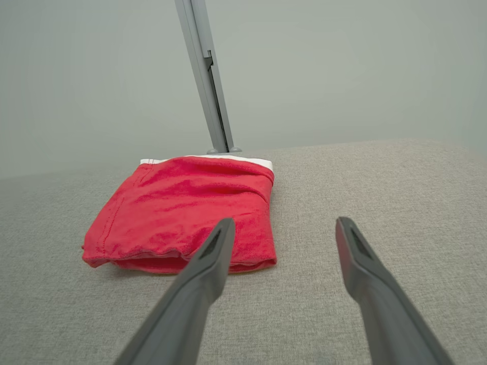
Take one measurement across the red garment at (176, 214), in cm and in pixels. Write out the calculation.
Real size ≈ 15.8 cm
Opposite edges: (98, 215), (269, 213)
Size in the image = √((269 − 98)² + (215 − 213)²) = 171 px
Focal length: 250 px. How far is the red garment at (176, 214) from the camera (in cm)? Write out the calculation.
Depth = focal length × real size ÷ size in the image = 250 × 15.8 ÷ 171 = 23.1 cm
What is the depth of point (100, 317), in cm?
18.7
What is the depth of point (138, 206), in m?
0.233
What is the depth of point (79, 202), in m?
0.326
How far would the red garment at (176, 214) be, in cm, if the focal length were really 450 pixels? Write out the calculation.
Depth = focal length × real size ÷ size in the image = 450 × 15.8 ÷ 171 = 41.6 cm
